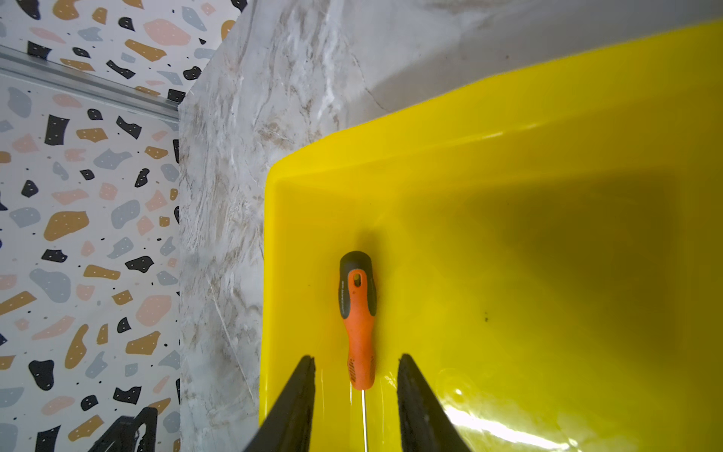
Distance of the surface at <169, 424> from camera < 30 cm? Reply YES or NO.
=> NO
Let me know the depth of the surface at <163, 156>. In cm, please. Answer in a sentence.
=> The camera is separated from the surface at <163, 156> by 56.2 cm.
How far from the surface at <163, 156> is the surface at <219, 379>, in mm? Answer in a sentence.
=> The estimated distance from the surface at <163, 156> to the surface at <219, 379> is 463 mm.
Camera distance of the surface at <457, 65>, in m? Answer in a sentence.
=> The distance from the camera to the surface at <457, 65> is 0.151 m.
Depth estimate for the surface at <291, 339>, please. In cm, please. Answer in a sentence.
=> Looking through the camera, the surface at <291, 339> is about 14.9 cm away.
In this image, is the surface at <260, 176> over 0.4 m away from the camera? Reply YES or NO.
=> NO
